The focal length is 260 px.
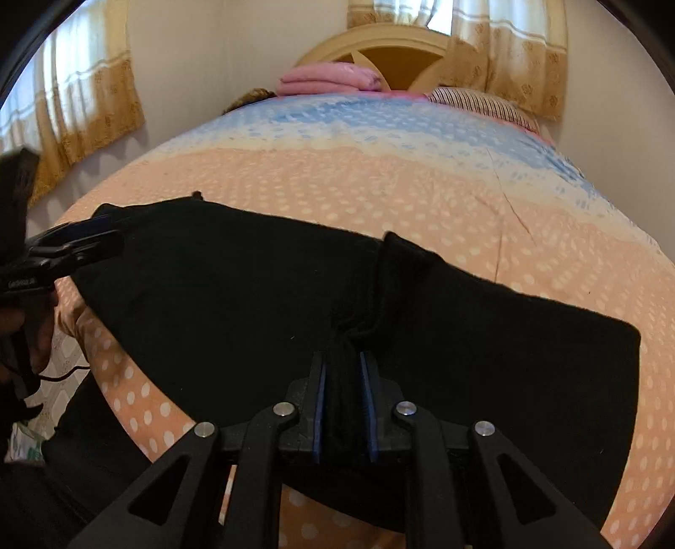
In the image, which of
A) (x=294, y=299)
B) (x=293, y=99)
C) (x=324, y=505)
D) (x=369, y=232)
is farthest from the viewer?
(x=293, y=99)

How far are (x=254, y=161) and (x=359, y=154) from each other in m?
0.174

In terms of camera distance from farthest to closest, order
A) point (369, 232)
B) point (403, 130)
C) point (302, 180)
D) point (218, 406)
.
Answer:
point (403, 130) → point (302, 180) → point (369, 232) → point (218, 406)

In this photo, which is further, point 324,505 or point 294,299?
point 294,299

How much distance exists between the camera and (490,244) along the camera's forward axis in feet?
0.606

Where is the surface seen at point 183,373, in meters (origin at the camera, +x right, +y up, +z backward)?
(-0.095, -0.049, -0.133)

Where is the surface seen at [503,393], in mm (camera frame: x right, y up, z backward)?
(82, -51, -105)

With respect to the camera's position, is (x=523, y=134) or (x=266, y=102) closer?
(x=523, y=134)

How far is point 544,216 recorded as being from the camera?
25.0 centimetres

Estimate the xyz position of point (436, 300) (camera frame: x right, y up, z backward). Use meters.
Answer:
(0.053, -0.005, -0.137)

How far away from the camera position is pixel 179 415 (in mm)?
125

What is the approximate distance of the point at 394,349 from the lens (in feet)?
0.417

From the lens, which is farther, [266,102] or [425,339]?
[266,102]

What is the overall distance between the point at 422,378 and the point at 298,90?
1.622 meters

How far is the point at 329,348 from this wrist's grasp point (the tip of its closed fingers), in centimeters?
1.1

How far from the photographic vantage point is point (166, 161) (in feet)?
1.578

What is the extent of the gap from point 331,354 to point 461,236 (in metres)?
0.143

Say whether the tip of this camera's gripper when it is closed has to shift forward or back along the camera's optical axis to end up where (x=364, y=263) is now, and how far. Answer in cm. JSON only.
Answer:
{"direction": "forward", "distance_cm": 2.4}

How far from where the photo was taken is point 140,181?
413mm

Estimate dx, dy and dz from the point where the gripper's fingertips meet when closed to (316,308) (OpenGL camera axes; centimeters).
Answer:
(-1.5, 2.7, -1.9)

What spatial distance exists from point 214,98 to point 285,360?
95.17 inches

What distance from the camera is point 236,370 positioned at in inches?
5.17

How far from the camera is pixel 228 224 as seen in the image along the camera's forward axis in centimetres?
20.3

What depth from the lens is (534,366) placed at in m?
0.110

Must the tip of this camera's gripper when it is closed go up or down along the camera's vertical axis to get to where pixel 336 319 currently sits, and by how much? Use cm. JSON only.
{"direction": "up", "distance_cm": 2.1}

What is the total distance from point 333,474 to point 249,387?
0.062 meters

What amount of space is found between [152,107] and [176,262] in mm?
1917
